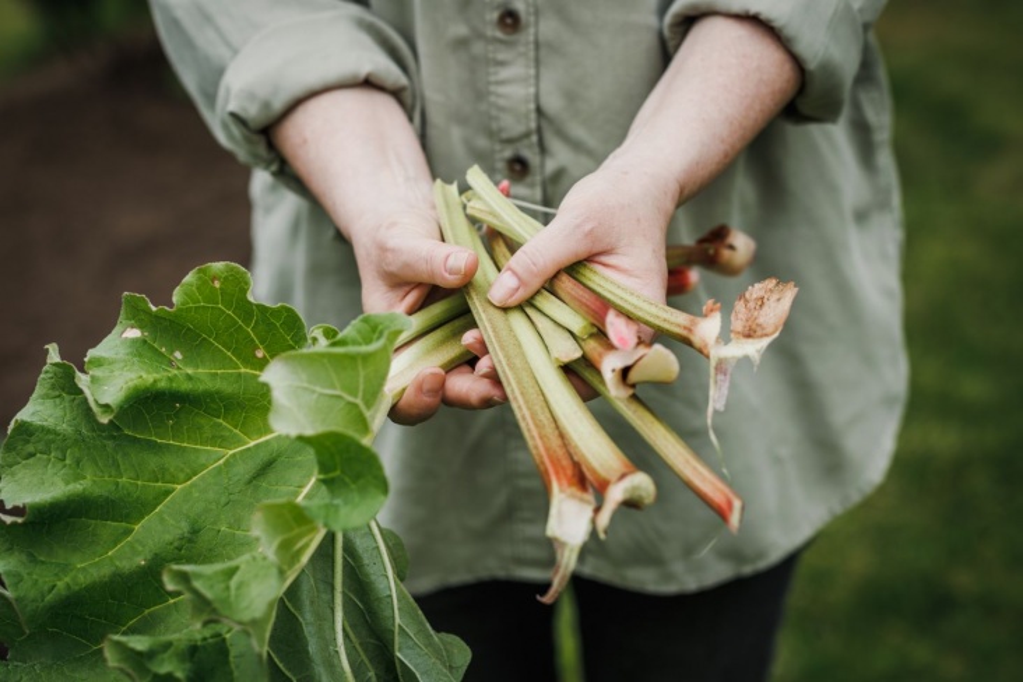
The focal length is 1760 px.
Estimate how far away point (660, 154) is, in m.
1.143
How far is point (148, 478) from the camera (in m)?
1.057
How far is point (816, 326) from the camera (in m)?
1.376
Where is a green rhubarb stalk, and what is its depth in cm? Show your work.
Position in the image: (526, 408)
Endpoints: (438, 182), (568, 580)
Span in the image = sqrt((568 - 438)^2 + (580 - 182)^2) = 419 px
True span: about 25.0 cm
Depth = focal length * true span / span in the image = 1760 * 25.0 / 419 = 105.0 cm
